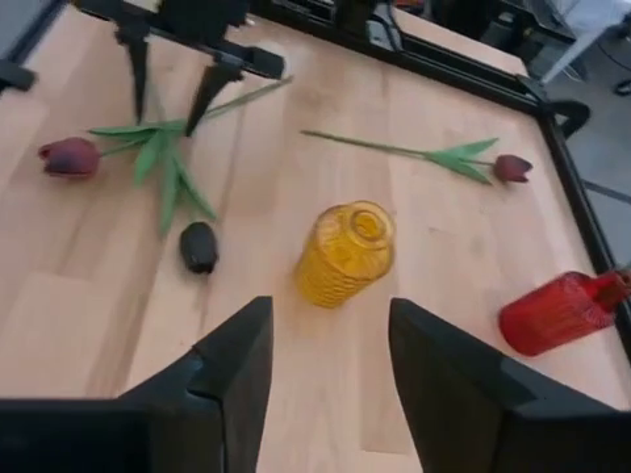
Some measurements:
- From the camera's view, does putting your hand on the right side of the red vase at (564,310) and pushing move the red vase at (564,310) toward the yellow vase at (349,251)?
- yes
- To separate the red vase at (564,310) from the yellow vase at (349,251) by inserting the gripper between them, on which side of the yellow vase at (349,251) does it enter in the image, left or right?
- right
